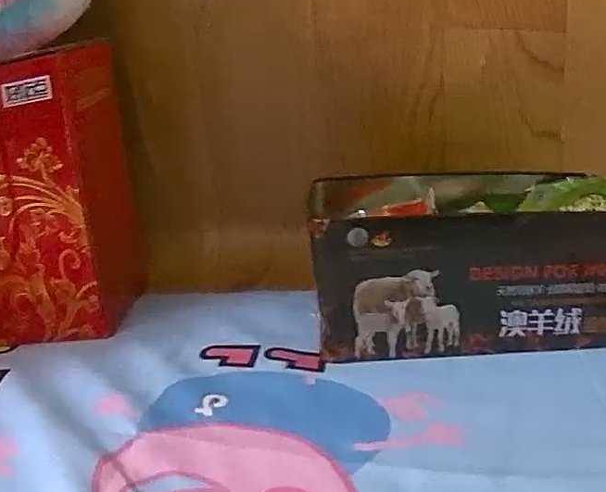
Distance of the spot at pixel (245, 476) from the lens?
~28.0 cm

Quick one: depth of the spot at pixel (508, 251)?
~35.3 cm

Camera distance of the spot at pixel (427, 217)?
~35.0 cm

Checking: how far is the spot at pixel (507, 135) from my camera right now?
~48.0 cm

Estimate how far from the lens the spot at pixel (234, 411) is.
~33.1 cm

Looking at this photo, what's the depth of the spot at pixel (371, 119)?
~48.5 cm

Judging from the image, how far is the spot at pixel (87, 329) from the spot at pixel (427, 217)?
~23.5 cm

